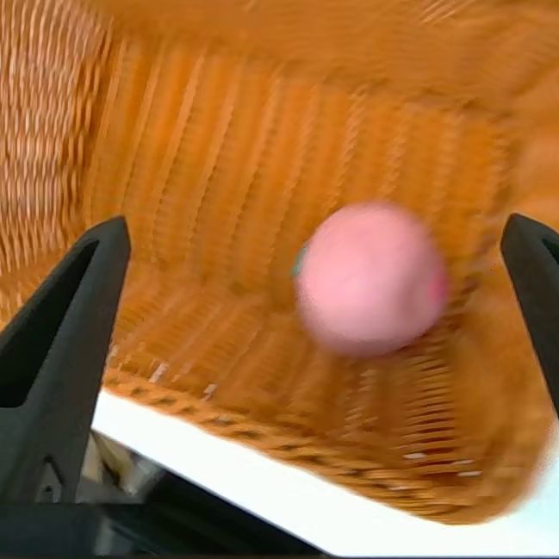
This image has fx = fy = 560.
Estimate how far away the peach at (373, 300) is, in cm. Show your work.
Actual size: about 6.9 cm
Edge pixels: (357, 205), (382, 354)
Size in the image = sqrt((382 - 357)^2 + (354 - 205)^2) = 151 px
Depth = focal length * actual size / size in the image = 560 * 6.9 / 151 = 25.6 cm
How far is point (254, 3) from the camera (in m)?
0.268
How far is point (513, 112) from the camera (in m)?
0.268
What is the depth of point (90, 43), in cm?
33.1
